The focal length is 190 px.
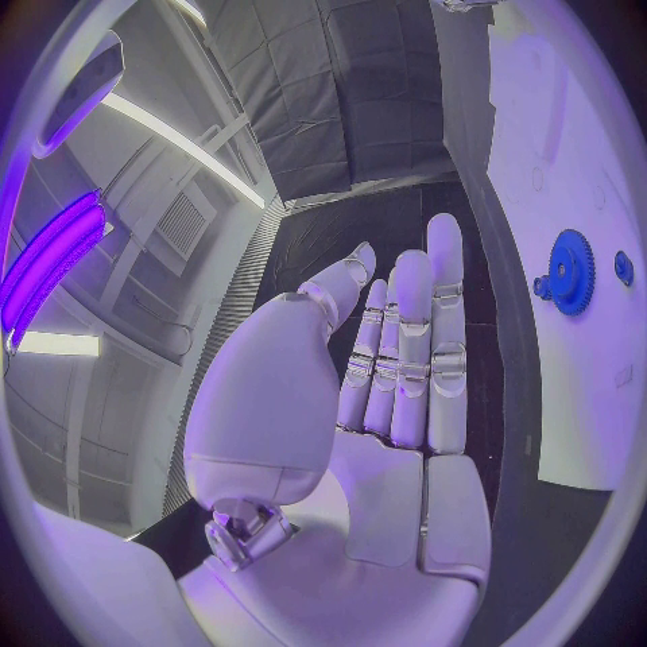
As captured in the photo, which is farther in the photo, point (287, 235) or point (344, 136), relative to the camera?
point (287, 235)

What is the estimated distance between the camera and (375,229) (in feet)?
3.161

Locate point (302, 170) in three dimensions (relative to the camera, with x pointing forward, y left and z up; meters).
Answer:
(1.155, 0.180, 0.907)

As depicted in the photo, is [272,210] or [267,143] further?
[272,210]

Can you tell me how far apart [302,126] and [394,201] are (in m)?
0.710

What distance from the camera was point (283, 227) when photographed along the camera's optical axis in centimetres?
137.4

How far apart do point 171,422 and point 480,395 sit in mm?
1890

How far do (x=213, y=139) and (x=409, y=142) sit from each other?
1971mm

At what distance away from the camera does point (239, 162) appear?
192.0cm

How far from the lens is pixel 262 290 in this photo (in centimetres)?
116.0

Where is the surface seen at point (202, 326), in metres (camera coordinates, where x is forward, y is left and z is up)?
(1.300, 1.024, -0.016)

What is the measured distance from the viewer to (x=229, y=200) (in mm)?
1963

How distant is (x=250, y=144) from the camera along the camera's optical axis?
6.569 feet

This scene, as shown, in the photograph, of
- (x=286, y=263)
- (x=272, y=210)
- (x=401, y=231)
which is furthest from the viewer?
(x=272, y=210)

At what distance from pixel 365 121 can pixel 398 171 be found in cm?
36.0

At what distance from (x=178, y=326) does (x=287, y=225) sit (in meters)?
1.278

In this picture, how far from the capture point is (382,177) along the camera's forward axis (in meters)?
1.112

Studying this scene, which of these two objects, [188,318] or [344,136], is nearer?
[344,136]

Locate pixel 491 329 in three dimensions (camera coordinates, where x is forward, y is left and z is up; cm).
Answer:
(56.3, -66.7, -1.7)

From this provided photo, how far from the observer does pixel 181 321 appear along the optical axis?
142.1 centimetres

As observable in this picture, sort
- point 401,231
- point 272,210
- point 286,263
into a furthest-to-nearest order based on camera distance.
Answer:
point 272,210 → point 286,263 → point 401,231

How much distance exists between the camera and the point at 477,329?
1.931ft

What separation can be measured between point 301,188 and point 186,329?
136.7cm
